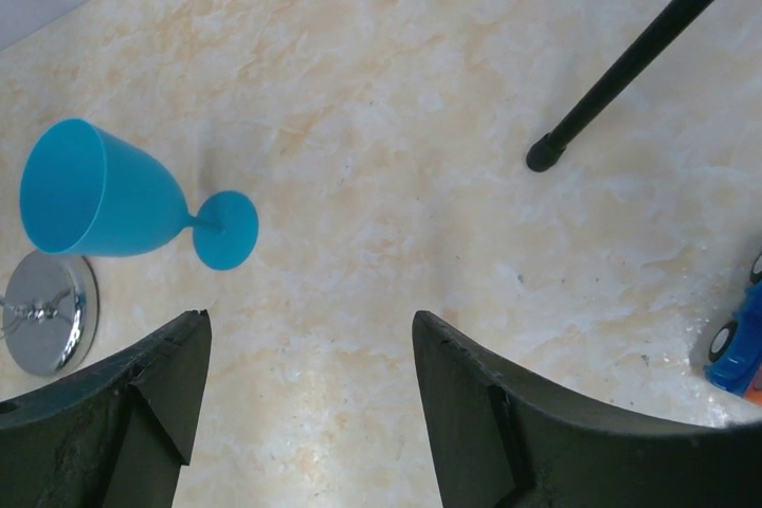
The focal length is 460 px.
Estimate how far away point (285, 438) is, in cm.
37.4
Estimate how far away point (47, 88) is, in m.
0.58
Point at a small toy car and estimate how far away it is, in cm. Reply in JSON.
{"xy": [739, 348], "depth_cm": 23.1}
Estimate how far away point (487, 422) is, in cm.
8.5
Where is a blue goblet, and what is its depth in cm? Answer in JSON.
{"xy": [103, 200], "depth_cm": 26.0}
